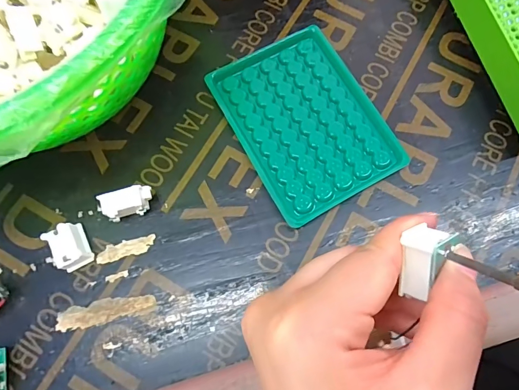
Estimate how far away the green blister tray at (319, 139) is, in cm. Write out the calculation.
Opposite edges: (266, 46), (352, 196)
Real span ≈ 12.2 cm
Apparent span = √((352 − 266)² + (196 − 46)²) = 173 px
Focal length ≈ 360 px
Distance from the camera = focal length × real span / apparent span = 360 × 12.2 / 173 = 25.4 cm
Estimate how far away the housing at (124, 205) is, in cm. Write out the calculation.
Opposite edges: (100, 210), (152, 195)
Real span ≈ 3.5 cm
Apparent span = √((152 − 100)² + (210 − 195)²) = 54 px
Distance from the camera = focal length × real span / apparent span = 360 × 3.5 / 54 = 23.3 cm
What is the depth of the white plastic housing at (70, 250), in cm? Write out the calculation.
Opposite edges: (57, 224), (80, 267)
Real span ≈ 3.0 cm
Apparent span = √((80 − 57)² + (267 − 224)²) = 49 px
Distance from the camera = focal length × real span / apparent span = 360 × 3.0 / 49 = 22.0 cm
